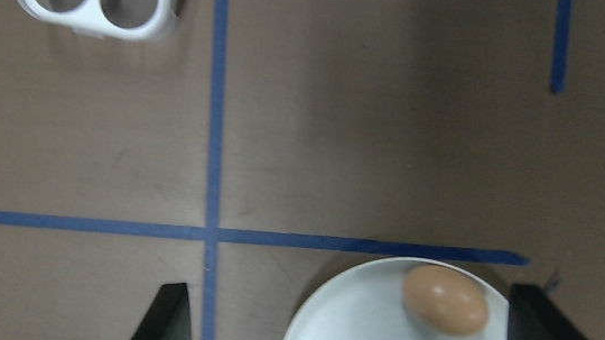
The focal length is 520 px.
Prompt: Give me the depth of the smooth brown egg at pixel column 441, row 296. A rough figure will do.
Response: ~34 cm

Prompt: I'm curious how wide the smooth brown egg at pixel column 441, row 296 is. A rough figure will do.
Response: ~4 cm

Prompt: Could you tell me how long the smooth brown egg at pixel column 441, row 296 is in the real world? A rough figure will do.
Response: ~6 cm

